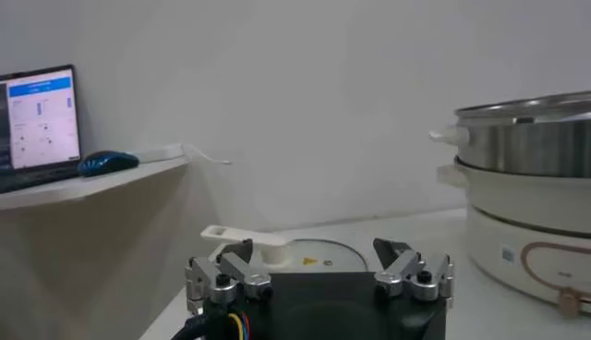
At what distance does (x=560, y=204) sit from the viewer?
308 millimetres

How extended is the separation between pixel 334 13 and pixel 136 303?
0.87 metres

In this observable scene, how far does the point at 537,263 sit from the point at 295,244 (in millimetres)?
396

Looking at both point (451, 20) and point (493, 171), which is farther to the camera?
point (451, 20)

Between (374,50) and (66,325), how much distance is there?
107.2 centimetres

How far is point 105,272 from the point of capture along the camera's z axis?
79.5 cm

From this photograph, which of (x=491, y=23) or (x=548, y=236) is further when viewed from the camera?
(x=491, y=23)

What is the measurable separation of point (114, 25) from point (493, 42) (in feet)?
2.73

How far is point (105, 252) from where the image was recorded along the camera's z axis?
0.79m

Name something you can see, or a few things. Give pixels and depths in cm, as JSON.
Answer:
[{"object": "lid", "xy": [305, 251], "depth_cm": 58.1}, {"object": "steamer", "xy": [526, 151], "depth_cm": 32.0}]

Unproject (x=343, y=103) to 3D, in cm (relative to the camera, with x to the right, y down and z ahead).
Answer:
(10.7, -16.0, 67.7)

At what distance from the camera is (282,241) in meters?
0.50

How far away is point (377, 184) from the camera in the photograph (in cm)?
70.0

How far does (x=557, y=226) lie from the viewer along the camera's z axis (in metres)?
0.32

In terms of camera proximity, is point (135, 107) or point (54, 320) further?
point (54, 320)

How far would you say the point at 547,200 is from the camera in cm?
31.6

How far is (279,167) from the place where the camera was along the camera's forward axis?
712 millimetres

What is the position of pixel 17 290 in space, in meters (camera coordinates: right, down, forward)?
(-0.762, 0.315, 0.828)
